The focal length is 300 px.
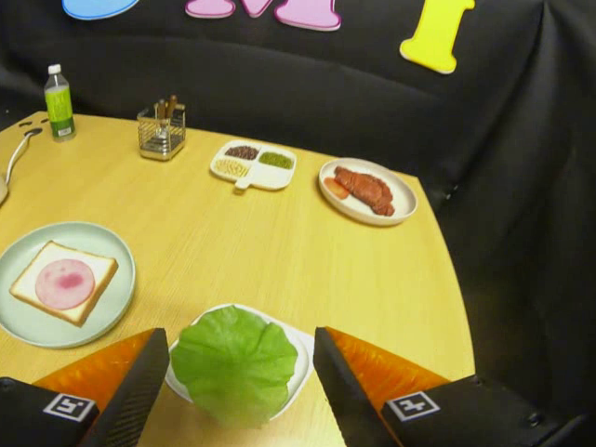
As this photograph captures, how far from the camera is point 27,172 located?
1.409 feet

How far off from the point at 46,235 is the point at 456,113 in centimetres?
90.0

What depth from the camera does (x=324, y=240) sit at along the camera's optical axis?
1.507ft

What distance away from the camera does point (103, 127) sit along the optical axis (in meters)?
0.619

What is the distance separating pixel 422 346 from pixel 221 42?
2.454 feet

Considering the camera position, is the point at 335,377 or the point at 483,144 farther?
the point at 483,144

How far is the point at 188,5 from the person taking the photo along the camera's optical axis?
0.474 m

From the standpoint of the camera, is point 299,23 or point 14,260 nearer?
point 14,260

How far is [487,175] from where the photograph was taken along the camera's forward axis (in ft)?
2.466

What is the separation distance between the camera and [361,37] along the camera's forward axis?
0.540m

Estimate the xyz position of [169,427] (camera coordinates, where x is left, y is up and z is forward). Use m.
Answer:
(0.109, -0.226, 0.207)

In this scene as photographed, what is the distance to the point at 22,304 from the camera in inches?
8.98

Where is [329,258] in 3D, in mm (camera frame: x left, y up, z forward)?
(-46, -57, 430)

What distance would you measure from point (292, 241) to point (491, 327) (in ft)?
2.552

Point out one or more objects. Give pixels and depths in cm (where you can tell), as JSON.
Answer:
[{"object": "green leaf", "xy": [234, 362]}, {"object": "green bottle", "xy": [58, 104], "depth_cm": 46.4}, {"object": "pale green plate", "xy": [7, 308], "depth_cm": 20.9}, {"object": "small white tray", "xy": [303, 348]}, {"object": "table", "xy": [220, 245], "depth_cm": 41.3}]

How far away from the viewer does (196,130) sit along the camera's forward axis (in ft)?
2.215

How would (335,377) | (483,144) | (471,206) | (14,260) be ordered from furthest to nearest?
1. (471,206)
2. (483,144)
3. (14,260)
4. (335,377)

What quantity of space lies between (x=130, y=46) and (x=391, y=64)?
0.628m
